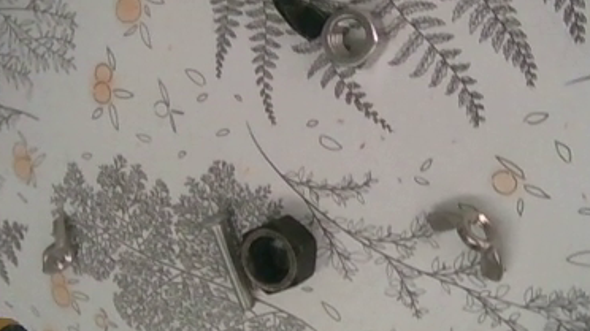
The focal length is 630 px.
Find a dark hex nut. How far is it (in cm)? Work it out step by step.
Pixel: (279, 249)
Opposite edges: (245, 272), (313, 238)
Size in pixels = √((313 − 245)² + (272 − 238)²) = 76 px
True size ≈ 2.7 cm
Distance from the camera = focal length × true size / size in pixels = 630 × 2.7 / 76 = 22.4 cm
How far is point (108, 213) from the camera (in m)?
0.260
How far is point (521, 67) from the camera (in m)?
0.183
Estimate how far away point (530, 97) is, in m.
0.182
